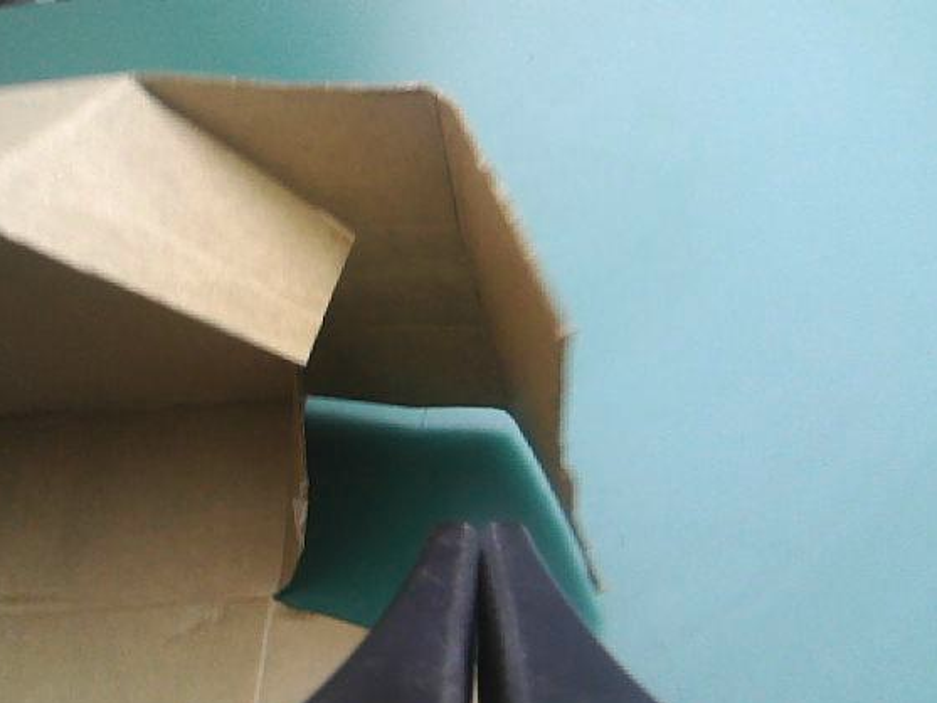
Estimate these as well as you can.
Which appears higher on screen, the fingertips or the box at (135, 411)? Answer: In the frame, the box at (135, 411) appears higher than the fingertips.
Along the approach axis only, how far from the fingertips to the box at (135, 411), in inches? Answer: About 9.8 inches along the axis.
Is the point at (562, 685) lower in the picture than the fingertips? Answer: Yes.
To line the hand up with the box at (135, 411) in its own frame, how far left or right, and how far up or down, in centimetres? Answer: Move 15.5 centimetres to the left and 8.3 centimetres down.
